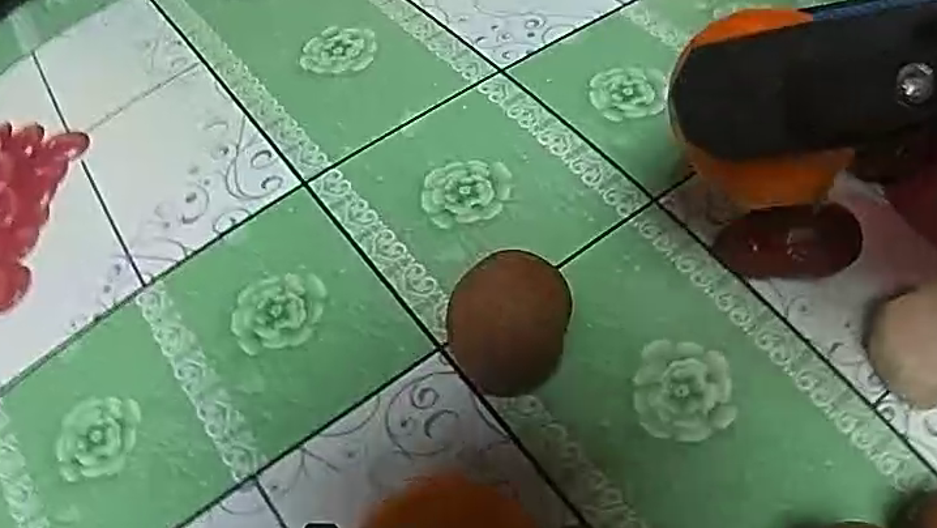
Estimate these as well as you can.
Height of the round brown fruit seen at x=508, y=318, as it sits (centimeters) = 2.3
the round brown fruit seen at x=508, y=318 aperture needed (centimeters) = 2.1
